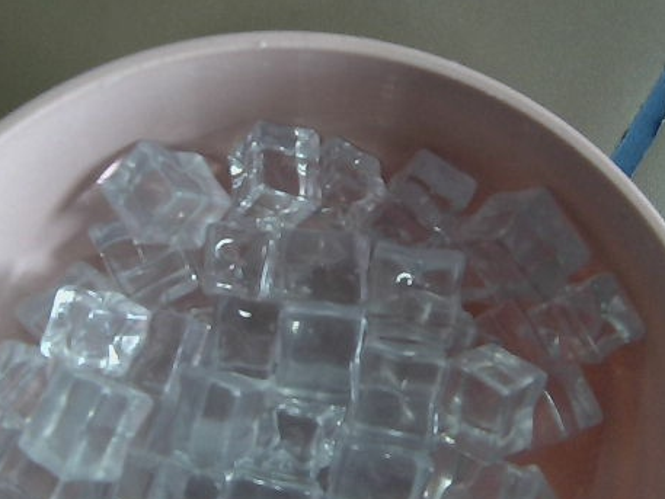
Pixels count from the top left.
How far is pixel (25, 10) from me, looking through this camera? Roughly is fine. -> 9 inches.
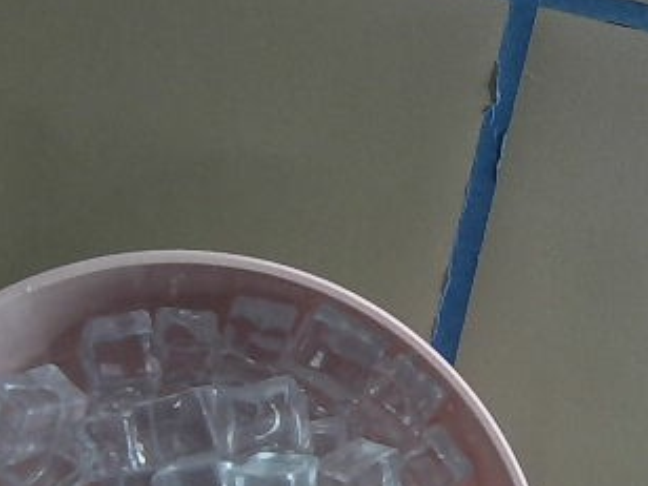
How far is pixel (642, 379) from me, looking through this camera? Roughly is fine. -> 14 inches.
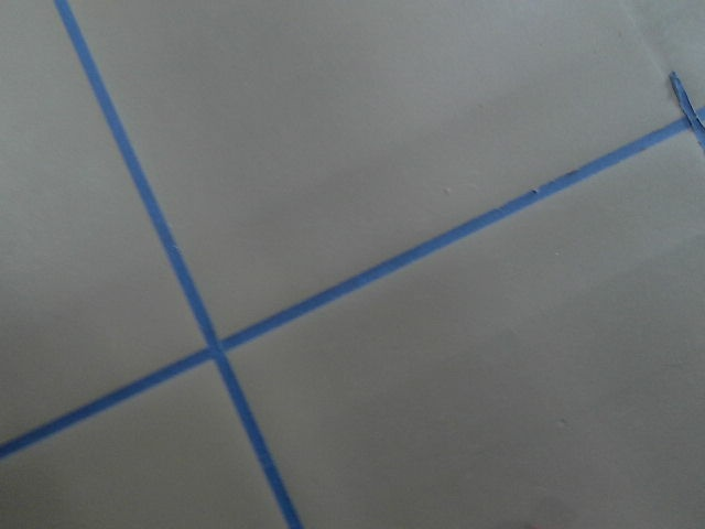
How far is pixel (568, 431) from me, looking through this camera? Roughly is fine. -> 15 inches.
